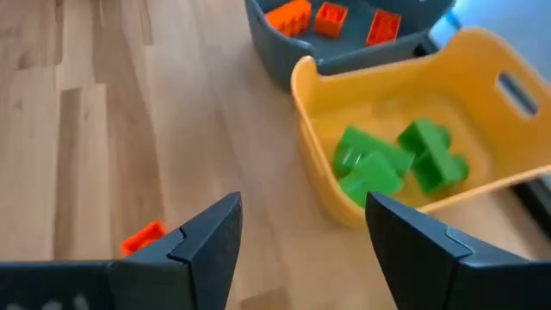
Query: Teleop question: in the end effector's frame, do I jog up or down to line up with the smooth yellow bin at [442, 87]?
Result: For pointing at the smooth yellow bin at [442, 87], the required vertical shift in the end effector's frame is up.
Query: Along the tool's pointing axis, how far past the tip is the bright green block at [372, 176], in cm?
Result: 8.4 cm more.
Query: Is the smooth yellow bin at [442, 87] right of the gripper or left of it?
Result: I'm going with right.
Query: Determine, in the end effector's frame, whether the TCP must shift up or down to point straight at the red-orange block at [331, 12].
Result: In the tool frame, the vertical direction toward the red-orange block at [331, 12] is up.
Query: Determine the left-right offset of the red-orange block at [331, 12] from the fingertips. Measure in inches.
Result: It comes to 2.0 in to the right.
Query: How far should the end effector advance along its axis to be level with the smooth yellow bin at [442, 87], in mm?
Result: Roughly 208 mm.
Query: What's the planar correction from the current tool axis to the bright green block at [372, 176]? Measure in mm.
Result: It's 54 mm to the right and 27 mm down in the gripper's frame.
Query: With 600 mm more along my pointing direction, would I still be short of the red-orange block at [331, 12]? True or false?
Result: false
